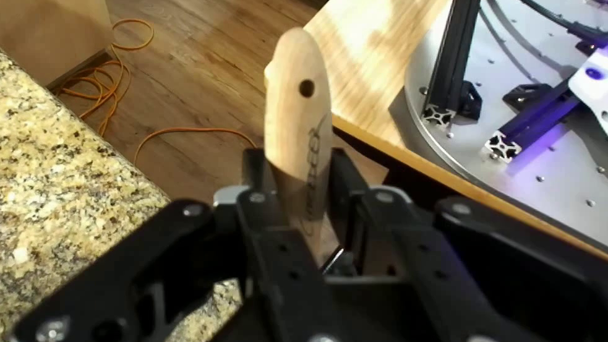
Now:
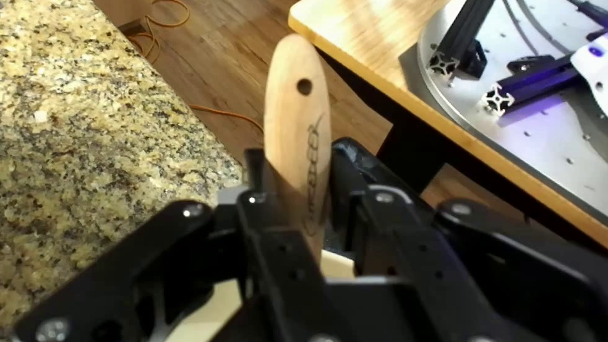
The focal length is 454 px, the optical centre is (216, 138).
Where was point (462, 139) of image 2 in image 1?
[473, 193]
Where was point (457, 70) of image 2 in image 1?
[453, 118]
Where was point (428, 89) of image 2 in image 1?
[426, 142]
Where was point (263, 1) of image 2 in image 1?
[225, 4]
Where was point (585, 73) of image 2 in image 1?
[587, 100]
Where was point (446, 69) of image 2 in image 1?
[441, 119]
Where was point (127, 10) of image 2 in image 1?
[89, 43]
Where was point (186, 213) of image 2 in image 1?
on the gripper
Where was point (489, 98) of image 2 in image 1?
[493, 145]
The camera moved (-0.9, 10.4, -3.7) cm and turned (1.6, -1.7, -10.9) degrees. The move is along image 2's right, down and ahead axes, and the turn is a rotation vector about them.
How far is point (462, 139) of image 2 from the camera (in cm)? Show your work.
Same point in image 1: (473, 193)
Lens distortion: small
Without the rotation = (473, 193) rotated by (-1.6, 1.7, 10.9) degrees = (476, 257)
Parallax in y = 257 - 139 = 118 px
Pixels from centre = 257 - 138 = 119 px
Depth = (focal length * move down - pixels from centre * move ahead) / parallax = (454 * 10.4 - 119 * (-3.7)) / 118 = (4721.6 - (-440.3)) / 118 = 5161.9 / 118 = 43.7 cm
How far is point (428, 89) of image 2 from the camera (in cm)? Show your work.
Same point in image 1: (426, 142)
Lens distortion: small
Without the rotation = (426, 142) rotated by (-1.6, 1.7, 10.9) degrees = (437, 196)
Parallax in y = 196 - 89 = 107 px
Pixels from centre = 196 - 138 = 58 px
Depth = (focal length * move down - pixels from centre * move ahead) / parallax = (454 * 10.4 - 58 * (-3.7)) / 107 = (4721.6 - (-214.6)) / 107 = 4936.2 / 107 = 46.1 cm
